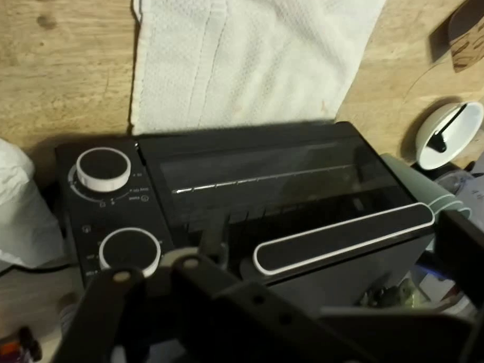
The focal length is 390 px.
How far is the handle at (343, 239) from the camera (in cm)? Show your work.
Actual size ≈ 2.9 cm
Opposite edges: (339, 223), (347, 252)
Apparent size = √((347 - 339)² + (252 - 223)²) = 30 px
Distance = focal length × actual size / apparent size = 390 × 2.9 / 30 = 37.7 cm
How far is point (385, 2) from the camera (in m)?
0.445
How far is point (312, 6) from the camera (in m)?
0.396
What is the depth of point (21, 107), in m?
0.329
